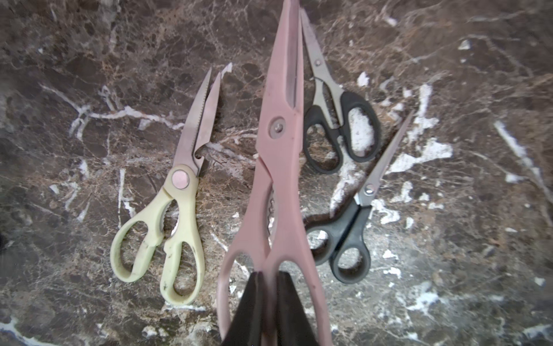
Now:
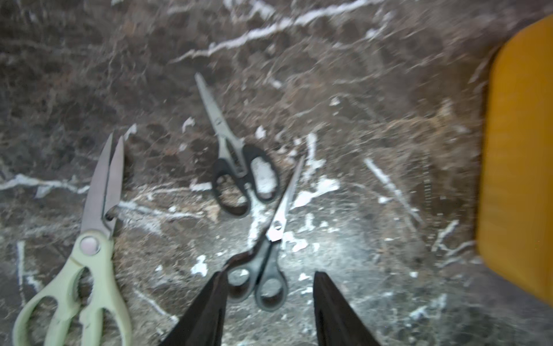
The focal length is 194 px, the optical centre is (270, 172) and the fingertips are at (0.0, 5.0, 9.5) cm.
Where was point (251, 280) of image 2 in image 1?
[330, 245]
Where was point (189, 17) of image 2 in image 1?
out of view
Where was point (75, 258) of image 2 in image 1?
[167, 189]
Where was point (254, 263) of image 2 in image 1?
[336, 227]
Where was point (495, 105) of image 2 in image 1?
out of view
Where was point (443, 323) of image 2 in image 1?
out of view
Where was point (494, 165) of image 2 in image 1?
out of view
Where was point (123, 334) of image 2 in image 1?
[199, 271]
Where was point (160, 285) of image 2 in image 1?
[235, 232]
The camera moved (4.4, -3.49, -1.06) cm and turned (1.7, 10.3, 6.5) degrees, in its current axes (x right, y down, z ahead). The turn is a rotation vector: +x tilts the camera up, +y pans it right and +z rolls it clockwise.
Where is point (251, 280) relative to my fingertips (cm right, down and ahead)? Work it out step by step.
Match in image 1: (330, 245)
Lens distortion: small
With the camera's turn undone = (330, 245) rotated by (-1.7, -10.3, -6.5) degrees = (302, 243)
Disparity in x = 302 − 251 = 51 px
Pixels from centre = 302 − 270 = 32 px
Depth = (focal length × move right − pixels from centre × move ahead) ÷ disparity = (194 × 4.4 − 32 × (-1.06)) ÷ 51 = (853.6 − (-33.92)) ÷ 51 = 887.52 ÷ 51 = 17.4 cm
Right of the camera ≈ -1.7 cm
Down from the camera ≈ 9.1 cm
Offset = (right, down, depth) − fingertips = (-1.7, 9.1, 17.4) − (0.0, 5.0, 9.5) = (-1.7, 4.1, 7.9) cm
Between the fingers? no
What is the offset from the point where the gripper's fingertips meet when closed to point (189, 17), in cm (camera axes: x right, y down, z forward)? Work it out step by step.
Match in image 1: out of view, so can't triangulate
Estimated depth ≈ 15.5 cm
Right of the camera ≈ -6.5 cm
Down from the camera ≈ -11.6 cm
Offset = (right, down, depth) − fingertips = (-6.5, -11.6, 15.5) − (0.0, 5.0, 9.5) = (-6.5, -16.6, 6.0) cm
Between the fingers? no
